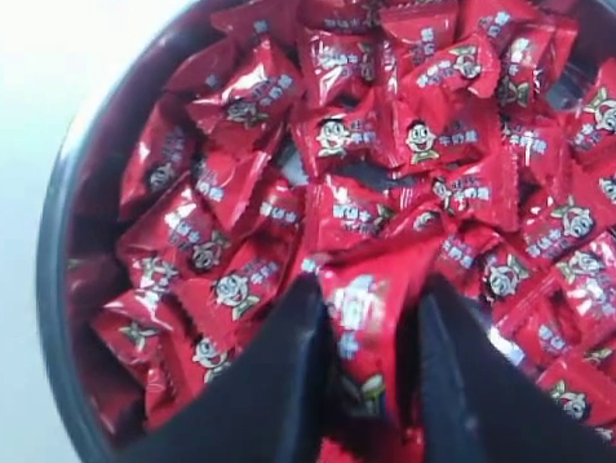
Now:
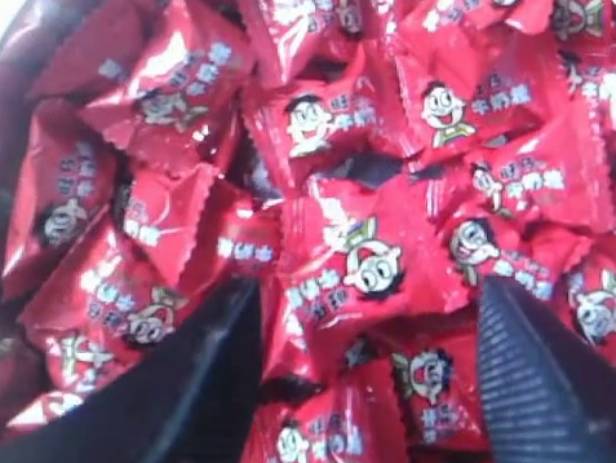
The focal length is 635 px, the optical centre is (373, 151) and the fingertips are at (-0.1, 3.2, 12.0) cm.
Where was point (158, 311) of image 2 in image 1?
[212, 246]
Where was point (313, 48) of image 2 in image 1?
[342, 87]
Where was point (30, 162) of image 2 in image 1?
[148, 133]
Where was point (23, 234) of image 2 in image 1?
[136, 180]
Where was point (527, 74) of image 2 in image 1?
[477, 124]
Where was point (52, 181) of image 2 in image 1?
[159, 148]
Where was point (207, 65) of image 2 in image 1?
[276, 87]
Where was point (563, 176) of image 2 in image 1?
[490, 192]
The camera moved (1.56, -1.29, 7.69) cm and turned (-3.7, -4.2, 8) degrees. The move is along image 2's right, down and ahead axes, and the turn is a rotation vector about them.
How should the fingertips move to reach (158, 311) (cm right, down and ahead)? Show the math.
Same point in image 1: (212, 246)
Lens distortion: small
Without the rotation = (212, 246) rotated by (3.7, 4.2, -8) degrees = (273, 221)
Parallax in x = 273 - 158 = 115 px
Pixels from centre = 273 - 373 = -100 px
Depth = (focal length × move right - pixels from centre × move ahead) / parallax = (635 × 1.56 - (-100) × 7.69) / 115 = (990.6 - (-769)) / 115 = 1759.6 / 115 = 15.3 cm
Right of the camera = (x - centre x) × depth / focal length = (158 - 373) × 15.3 / 635 = -5.2 cm
Down from the camera = (y - centre y) × depth / focal length = (311 - 151) × 15.3 / 635 = 3.9 cm
Offset = (right, down, depth) - fingertips = (-5.2, 3.9, 15.3) - (-0.1, 3.2, 12.0) = (-5.1, 0.7, 3.3) cm
Is that point where the fingertips would close? no
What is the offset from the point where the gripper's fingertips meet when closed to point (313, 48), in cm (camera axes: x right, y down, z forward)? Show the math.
Same point in image 1: (342, 87)
Lens distortion: small
Without the rotation = (342, 87) rotated by (3.7, 4.2, -8) degrees = (377, 47)
Parallax in x = 377 - 313 = 64 px
Pixels from centre = 377 - 373 = 4 px
Depth = (focal length × move right - pixels from centre × move ahead) / parallax = (635 × 1.56 - 4 × 7.69) / 64 = (990.6 - 30.76) / 64 = 959.84 / 64 = 15.0 cm
Right of the camera = (x - centre x) × depth / focal length = (313 - 373) × 15.0 / 635 = -1.4 cm
Down from the camera = (y - centre y) × depth / focal length = (48 - 151) × 15.0 / 635 = -2.4 cm
Offset = (right, down, depth) - fingertips = (-1.4, -2.4, 15.0) - (-0.1, 3.2, 12.0) = (-1.3, -5.6, 3.0) cm
Is that point where the fingertips would close? no
